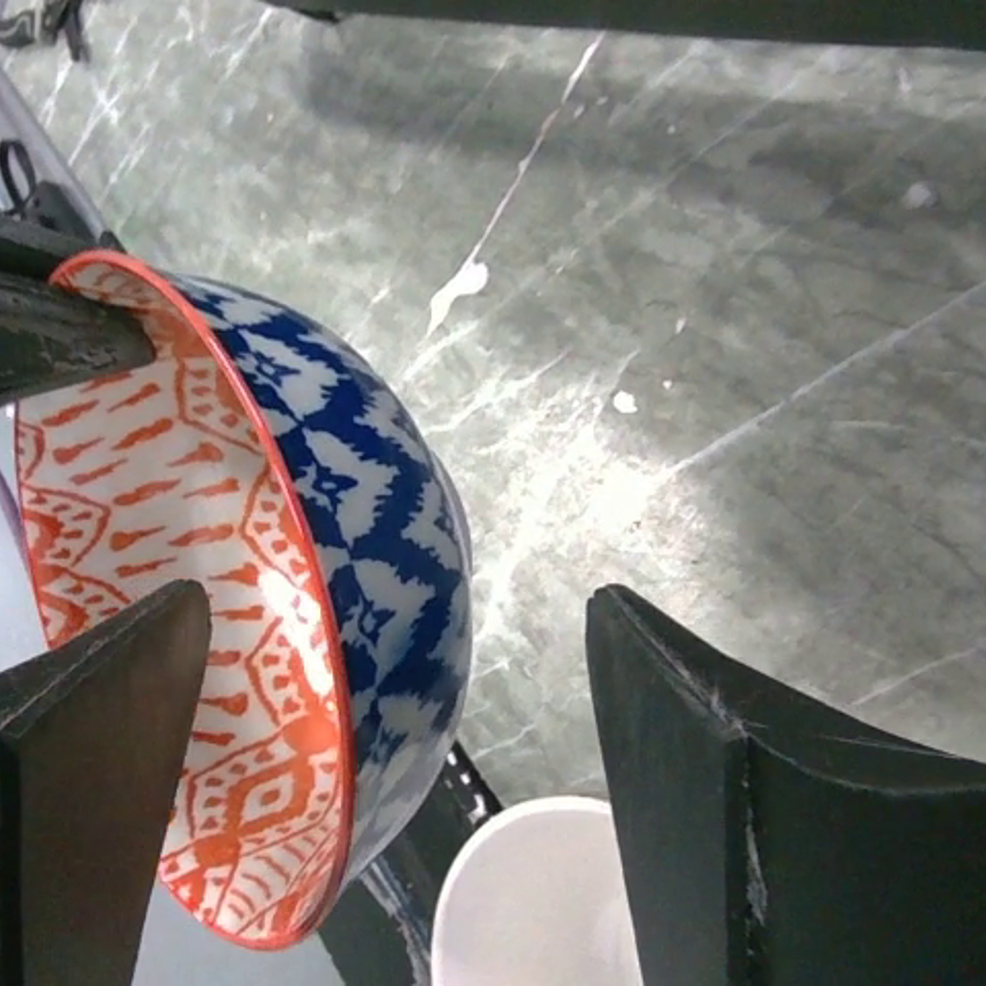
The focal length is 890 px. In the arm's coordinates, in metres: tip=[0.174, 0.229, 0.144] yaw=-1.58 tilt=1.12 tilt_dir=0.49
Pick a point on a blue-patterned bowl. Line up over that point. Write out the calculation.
Blue-patterned bowl: pixel (374, 487)
Where the gripper would land: (759, 571)
Offset right in the image ≈ 0.022 m, after correcting for the viewing angle (in raw pixels, the point is left of the landing spot)
Offset up in the image ≈ 0.017 m
Image right, in the arm's axes = (cos(yaw), sin(yaw)) = (cos(-1.58), sin(-1.58)) = (-0.009, -1.000)
Image up, in the arm's axes = (-sin(yaw), cos(yaw)) = (1.000, -0.009)
Move = offset right · image right + offset up · image up = 0.022 · (-0.009, -1.000) + 0.017 · (1.000, -0.009) = (0.017, -0.022) m
Target = tip + move = (0.174, 0.229) + (0.017, -0.022) = (0.191, 0.207) m
Distance to move = √(0.017² + (-0.022)²) = 0.028 m
Lined up to begin with (within 0.02 m)? 0.028 ≥ 0.02, so no
